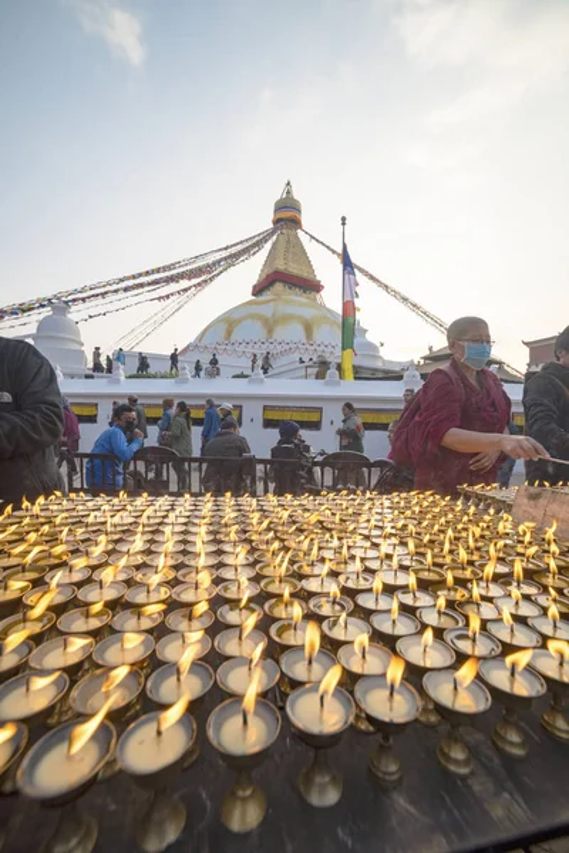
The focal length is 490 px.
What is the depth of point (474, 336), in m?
3.114
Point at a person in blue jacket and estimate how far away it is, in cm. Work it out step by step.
Pixel: (115, 448)
Edges: (98, 488), (133, 408)
Apparent span = √((133 − 98)² + (488 − 408)²) = 87 px
Physical span ≈ 89.0 cm
Depth = focal length × physical span / apparent span = 490 × 89.0 / 87 = 501.3 cm
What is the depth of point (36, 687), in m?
1.342
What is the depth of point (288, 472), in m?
5.300
